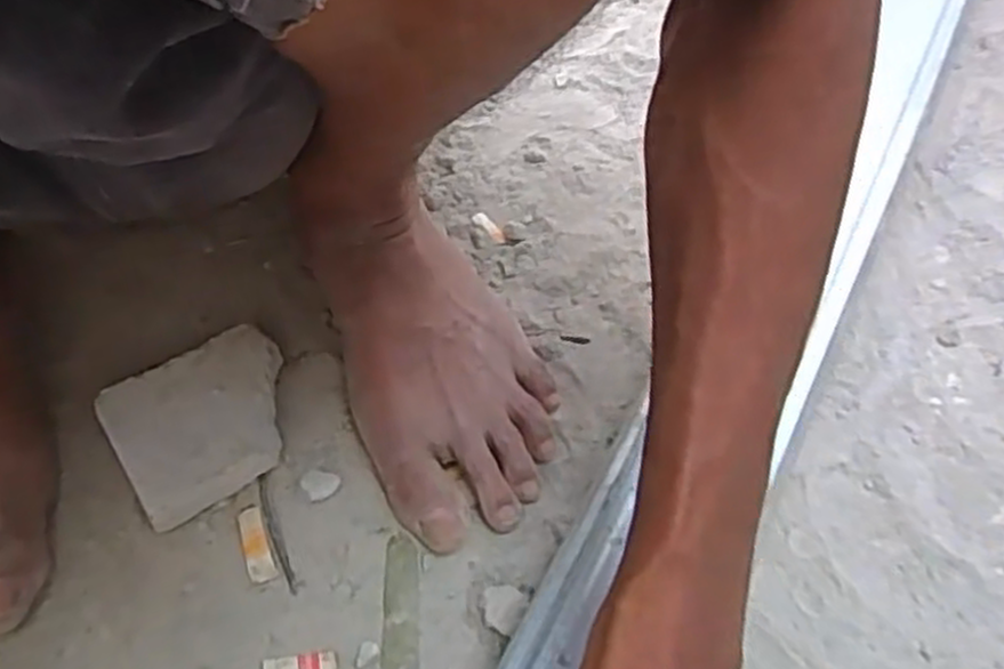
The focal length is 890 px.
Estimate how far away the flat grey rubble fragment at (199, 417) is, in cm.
43.3
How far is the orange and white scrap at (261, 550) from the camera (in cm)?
40.9
